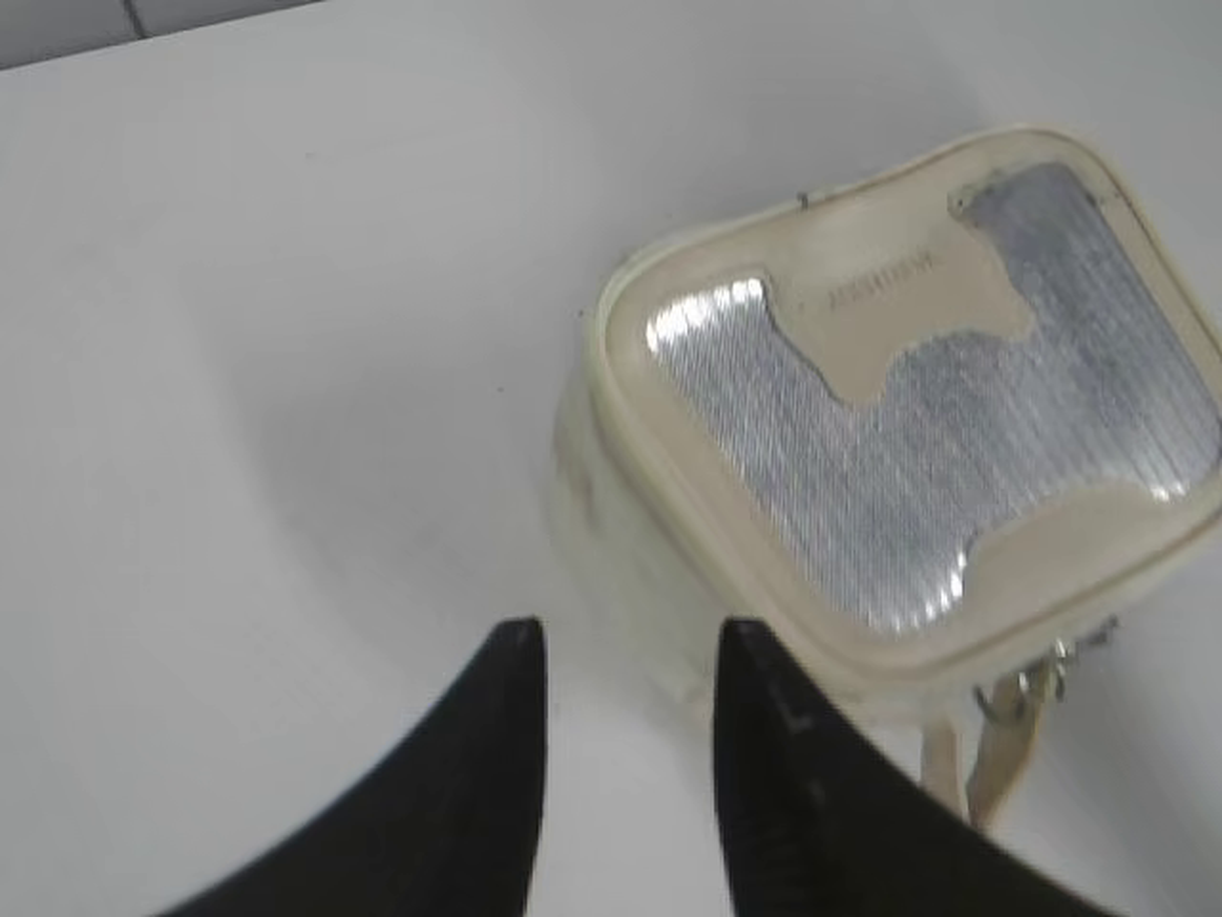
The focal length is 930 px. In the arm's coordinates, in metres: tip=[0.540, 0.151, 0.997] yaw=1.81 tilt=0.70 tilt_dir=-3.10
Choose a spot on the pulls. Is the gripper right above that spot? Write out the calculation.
Pulls: pixel (1045, 675)
Where the gripper would land: (519, 730)
Error right in the picture ≈ 0.198 m
Error up in the picture ≈ 0.022 m
Picture right, in the arm's axes = (cos(yaw), sin(yaw)) = (cos(1.81), sin(1.81)) = (-0.237, 0.972)
Picture up, in the arm's axes = (-sin(yaw), cos(yaw)) = (-0.972, -0.237)
Move = error right × picture right + error up × picture up = 0.198 × (-0.237, 0.972) + 0.022 × (-0.972, -0.237) = (-0.068, 0.187) m
New position = tip + move = (0.540, 0.151) + (-0.068, 0.187) = (0.472, 0.338) m
Length of the move = √((-0.068)² + 0.187²) = 0.199 m
Lined up (within 0.02 m)? 0.199 ≥ 0.02, so no
